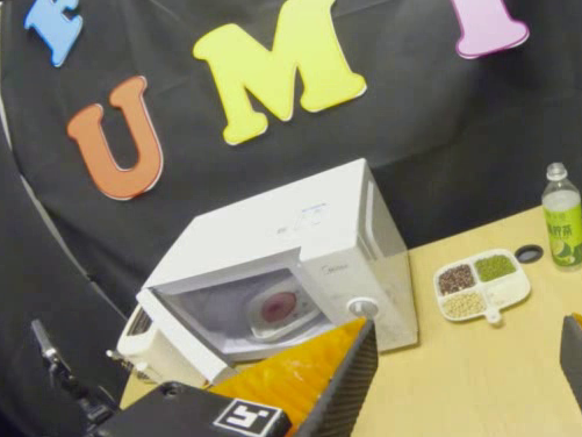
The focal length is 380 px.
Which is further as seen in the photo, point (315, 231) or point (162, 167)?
point (162, 167)

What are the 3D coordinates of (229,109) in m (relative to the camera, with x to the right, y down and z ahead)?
(-0.158, -0.268, 0.820)

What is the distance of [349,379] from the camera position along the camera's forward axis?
11.3 centimetres

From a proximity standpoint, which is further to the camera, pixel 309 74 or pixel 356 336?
pixel 309 74

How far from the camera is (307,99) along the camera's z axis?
30.50 inches

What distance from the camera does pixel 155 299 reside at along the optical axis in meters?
0.59

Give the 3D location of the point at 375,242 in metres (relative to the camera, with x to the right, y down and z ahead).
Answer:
(0.117, 0.038, 0.503)

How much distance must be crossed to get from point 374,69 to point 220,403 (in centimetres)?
75.2

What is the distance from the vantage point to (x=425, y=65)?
25.93 inches

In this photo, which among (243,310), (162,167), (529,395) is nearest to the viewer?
(529,395)

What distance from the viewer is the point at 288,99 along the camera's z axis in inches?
30.89

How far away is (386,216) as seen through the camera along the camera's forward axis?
65.7 centimetres

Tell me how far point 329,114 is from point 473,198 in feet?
1.30

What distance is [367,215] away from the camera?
20.94 inches

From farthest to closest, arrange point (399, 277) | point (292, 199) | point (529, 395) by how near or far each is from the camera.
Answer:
point (292, 199)
point (399, 277)
point (529, 395)

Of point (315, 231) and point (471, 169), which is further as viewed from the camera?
point (471, 169)

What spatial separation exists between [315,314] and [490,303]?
0.30 m

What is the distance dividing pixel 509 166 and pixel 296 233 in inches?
20.94

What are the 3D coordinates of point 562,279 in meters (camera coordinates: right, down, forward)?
(0.411, 0.124, 0.457)

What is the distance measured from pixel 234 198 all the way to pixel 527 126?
2.363 ft

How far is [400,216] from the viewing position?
844 mm

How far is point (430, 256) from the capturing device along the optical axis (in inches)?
27.70

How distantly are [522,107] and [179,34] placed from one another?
813 millimetres
